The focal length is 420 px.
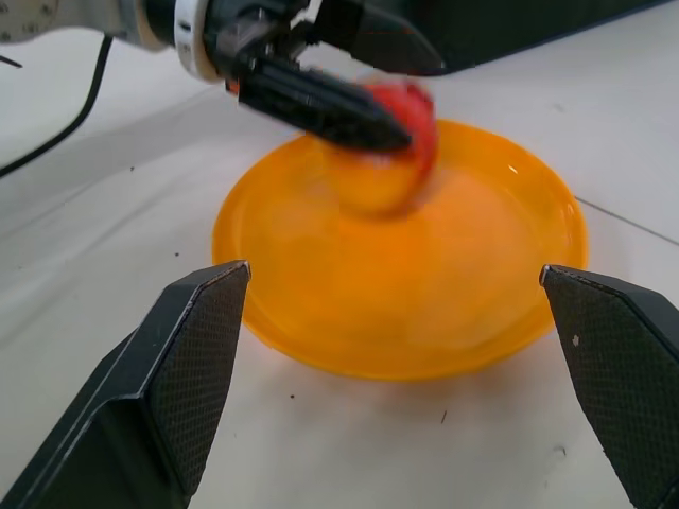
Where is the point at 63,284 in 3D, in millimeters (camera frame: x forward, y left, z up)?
(247, 161, -18)

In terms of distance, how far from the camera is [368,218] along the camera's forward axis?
24.1cm

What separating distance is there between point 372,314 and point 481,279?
2.26 inches

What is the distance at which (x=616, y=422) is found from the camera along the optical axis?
0.242 feet

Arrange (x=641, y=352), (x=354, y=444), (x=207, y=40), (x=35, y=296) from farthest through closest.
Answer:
(x=35, y=296) > (x=207, y=40) > (x=354, y=444) > (x=641, y=352)

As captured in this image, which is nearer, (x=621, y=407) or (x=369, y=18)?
(x=621, y=407)

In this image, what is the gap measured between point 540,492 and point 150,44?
0.273 meters

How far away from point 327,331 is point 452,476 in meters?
0.076

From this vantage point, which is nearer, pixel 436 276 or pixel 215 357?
pixel 215 357

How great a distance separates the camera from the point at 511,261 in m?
0.209

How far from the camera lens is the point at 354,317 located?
0.642ft

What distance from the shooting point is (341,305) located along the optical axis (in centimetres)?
20.2

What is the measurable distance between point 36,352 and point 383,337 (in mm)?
180

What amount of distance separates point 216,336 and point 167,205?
0.764 ft

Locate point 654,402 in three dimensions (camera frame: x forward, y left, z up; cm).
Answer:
(6.6, -5.1, -2.4)

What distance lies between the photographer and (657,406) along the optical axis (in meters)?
0.065

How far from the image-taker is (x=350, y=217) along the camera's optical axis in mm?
244

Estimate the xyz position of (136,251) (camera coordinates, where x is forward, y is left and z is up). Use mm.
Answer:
(259, 123, 1)

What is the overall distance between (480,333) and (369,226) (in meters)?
0.088

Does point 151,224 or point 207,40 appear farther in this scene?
point 151,224

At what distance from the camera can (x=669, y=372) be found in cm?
6.3

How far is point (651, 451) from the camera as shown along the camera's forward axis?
6.6cm

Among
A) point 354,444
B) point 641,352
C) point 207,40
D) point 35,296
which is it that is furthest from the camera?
point 35,296
